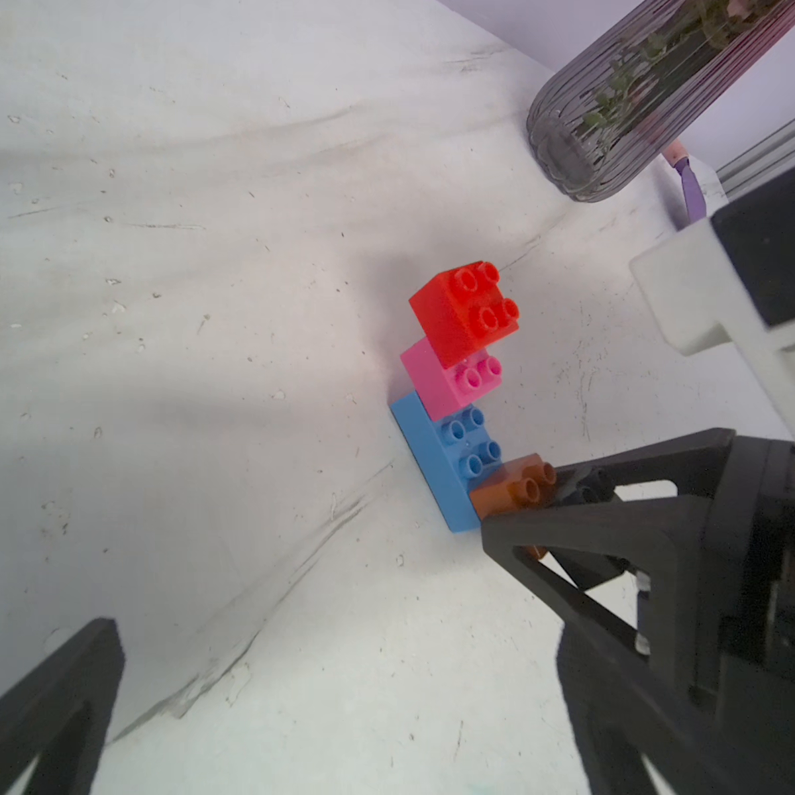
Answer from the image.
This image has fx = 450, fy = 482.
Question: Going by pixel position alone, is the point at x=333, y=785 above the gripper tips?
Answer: Nope.

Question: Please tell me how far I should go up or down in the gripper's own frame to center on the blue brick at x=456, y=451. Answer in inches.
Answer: The gripper's vertical error to the blue brick at x=456, y=451, expressed in its own frame, is 1.0 in down.

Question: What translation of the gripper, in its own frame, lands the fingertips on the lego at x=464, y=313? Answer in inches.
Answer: Shift 1.8 in right, 1.4 in up and 4.2 in forward.

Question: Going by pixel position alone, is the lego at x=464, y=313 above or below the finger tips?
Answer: In the 2D image, the lego at x=464, y=313 is above the finger tips.

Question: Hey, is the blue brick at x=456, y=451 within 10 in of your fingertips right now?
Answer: Yep.

